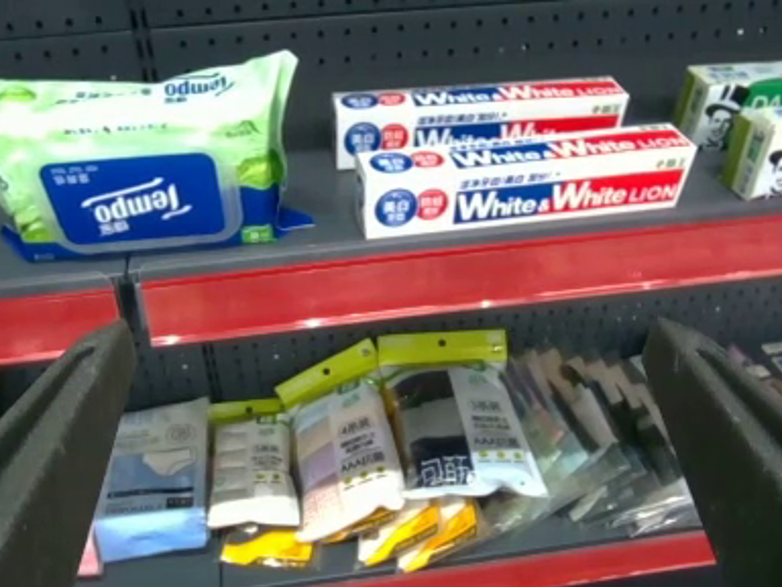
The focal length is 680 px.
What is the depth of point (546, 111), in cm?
47.3
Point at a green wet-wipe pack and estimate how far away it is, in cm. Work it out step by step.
Location: (123, 153)
Edges: (106, 81), (118, 254)
Apparent size = √((118 − 106)² + (254 − 81)²) = 173 px
Real size ≈ 9.7 cm
Depth = focal length × real size ÷ apparent size = 680 × 9.7 ÷ 173 = 38.1 cm
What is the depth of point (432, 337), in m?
0.824
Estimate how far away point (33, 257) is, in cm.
41.7
